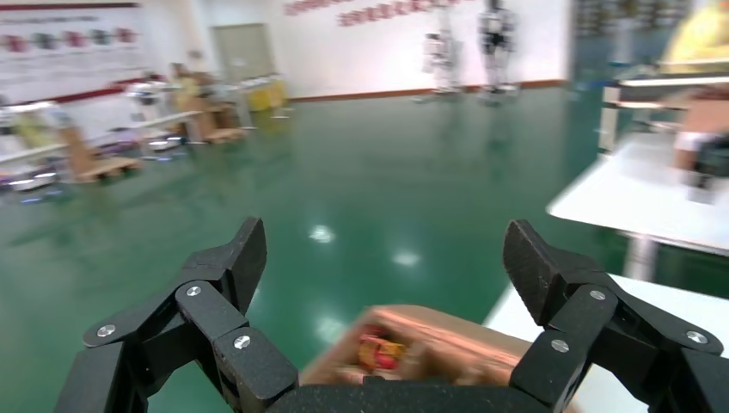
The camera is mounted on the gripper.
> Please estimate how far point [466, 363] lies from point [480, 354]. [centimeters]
2.4 cm
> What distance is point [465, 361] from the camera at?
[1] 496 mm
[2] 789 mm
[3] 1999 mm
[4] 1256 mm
[1] 496 mm
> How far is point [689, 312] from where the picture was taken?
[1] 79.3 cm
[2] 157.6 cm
[1] 79.3 cm
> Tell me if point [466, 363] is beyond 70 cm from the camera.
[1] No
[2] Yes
[1] No
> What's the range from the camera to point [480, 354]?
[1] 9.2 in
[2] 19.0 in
[2] 19.0 in
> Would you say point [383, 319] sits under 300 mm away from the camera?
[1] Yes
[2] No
[2] No
